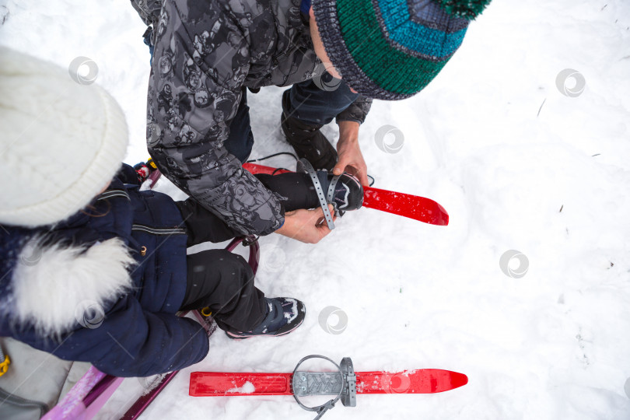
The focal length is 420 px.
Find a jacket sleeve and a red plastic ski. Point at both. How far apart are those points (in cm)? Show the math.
Jacket sleeve: at (132, 341), depth ≈ 78.2 cm
Red plastic ski: at (362, 383), depth ≈ 107.0 cm
Gap across the image ≈ 50.4 cm
Depth gap = 107.0 - 78.2 = 28.8 cm
Straight-line distance = √(gap across the image² + depth gap²) = √(50.4² + 28.8²) = 58.0 cm
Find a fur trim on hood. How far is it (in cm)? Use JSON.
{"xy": [68, 284], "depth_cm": 70.0}
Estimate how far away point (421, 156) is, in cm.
141.5
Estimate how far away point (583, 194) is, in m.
1.289
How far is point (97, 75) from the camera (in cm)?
147.0
